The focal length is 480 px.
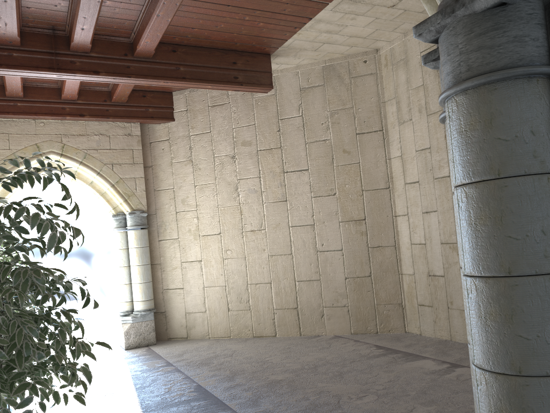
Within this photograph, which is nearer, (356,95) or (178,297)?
(356,95)

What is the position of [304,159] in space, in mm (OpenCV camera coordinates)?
(368, -848, 5877)

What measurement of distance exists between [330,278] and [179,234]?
6.98ft

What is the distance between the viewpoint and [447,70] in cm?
122

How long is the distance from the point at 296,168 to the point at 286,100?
0.86 m

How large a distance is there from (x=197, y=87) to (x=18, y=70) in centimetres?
172

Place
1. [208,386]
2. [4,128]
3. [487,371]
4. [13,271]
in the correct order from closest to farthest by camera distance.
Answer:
[487,371] < [13,271] < [208,386] < [4,128]

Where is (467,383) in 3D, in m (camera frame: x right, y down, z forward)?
(1.44, 1.16, 3.56)

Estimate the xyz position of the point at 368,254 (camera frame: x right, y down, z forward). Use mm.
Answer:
(1106, 301, 5647)

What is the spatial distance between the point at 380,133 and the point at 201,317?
3.26 m

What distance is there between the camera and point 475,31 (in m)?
1.14

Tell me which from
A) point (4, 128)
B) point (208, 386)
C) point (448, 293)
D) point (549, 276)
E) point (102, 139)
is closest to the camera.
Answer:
point (549, 276)

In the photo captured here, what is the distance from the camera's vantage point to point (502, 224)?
44.1 inches

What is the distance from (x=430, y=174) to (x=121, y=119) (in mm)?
3863

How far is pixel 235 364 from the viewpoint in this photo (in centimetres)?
480

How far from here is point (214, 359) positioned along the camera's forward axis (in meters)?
5.09

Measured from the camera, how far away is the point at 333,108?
5.77m

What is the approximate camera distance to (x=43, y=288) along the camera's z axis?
1.69 m

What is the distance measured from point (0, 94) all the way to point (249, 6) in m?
3.20

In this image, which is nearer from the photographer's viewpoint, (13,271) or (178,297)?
(13,271)

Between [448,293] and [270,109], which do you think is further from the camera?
[270,109]

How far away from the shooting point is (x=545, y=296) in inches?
43.0

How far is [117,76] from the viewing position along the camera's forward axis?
4.66 meters
